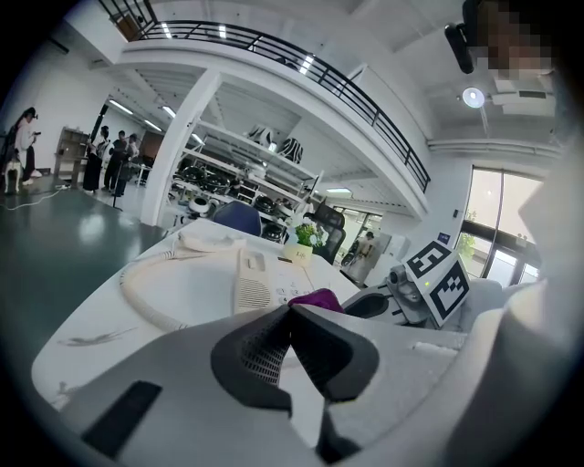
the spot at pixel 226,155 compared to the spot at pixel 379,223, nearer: the spot at pixel 379,223
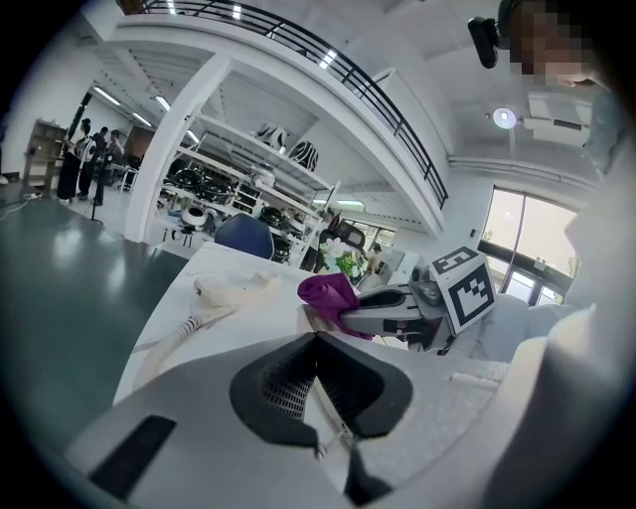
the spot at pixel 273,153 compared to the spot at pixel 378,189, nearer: the spot at pixel 273,153
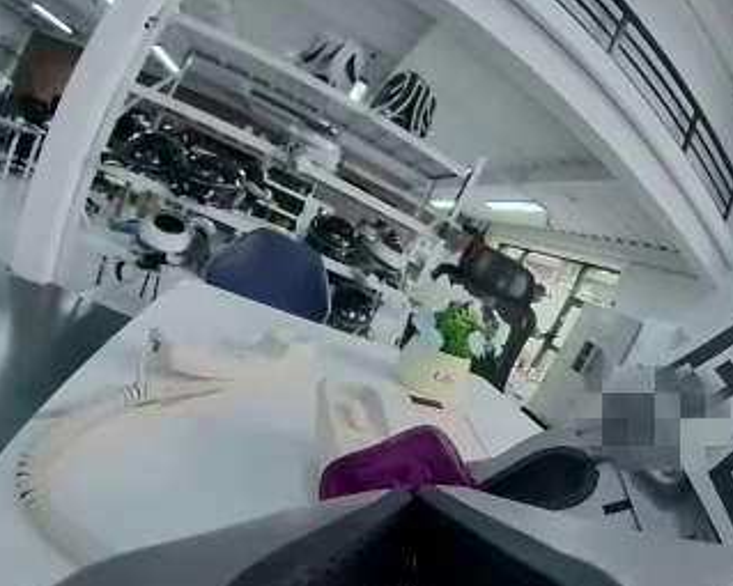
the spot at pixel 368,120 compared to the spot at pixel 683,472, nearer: the spot at pixel 683,472
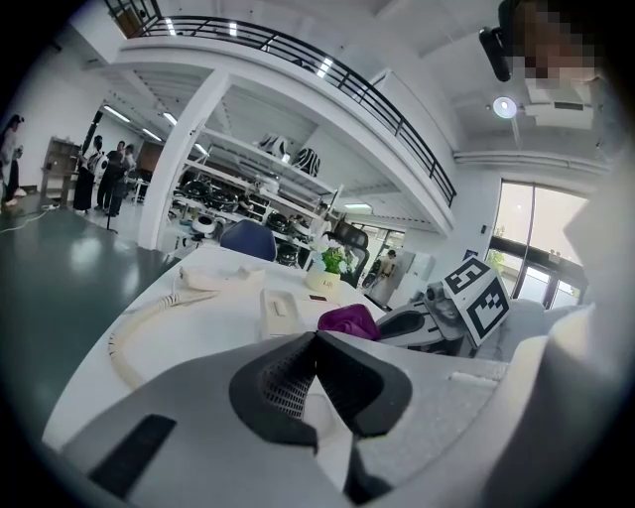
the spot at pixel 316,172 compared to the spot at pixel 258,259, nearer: the spot at pixel 258,259
